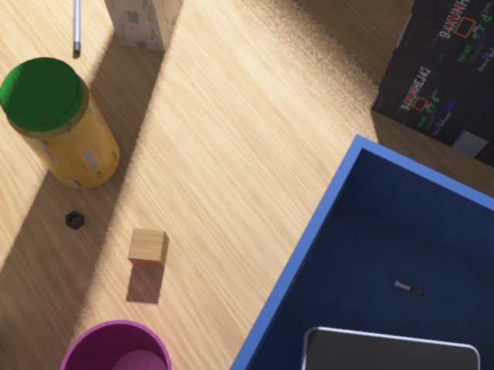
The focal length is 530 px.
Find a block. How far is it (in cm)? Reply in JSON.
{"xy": [148, 248], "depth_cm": 49.5}
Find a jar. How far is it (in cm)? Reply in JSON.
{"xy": [59, 122], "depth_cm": 42.9}
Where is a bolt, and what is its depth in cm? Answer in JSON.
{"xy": [408, 287], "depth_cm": 50.2}
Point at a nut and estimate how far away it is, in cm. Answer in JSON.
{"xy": [72, 216], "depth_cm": 53.4}
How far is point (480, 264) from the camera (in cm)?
50.8
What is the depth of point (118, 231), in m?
0.533
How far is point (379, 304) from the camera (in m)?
0.503
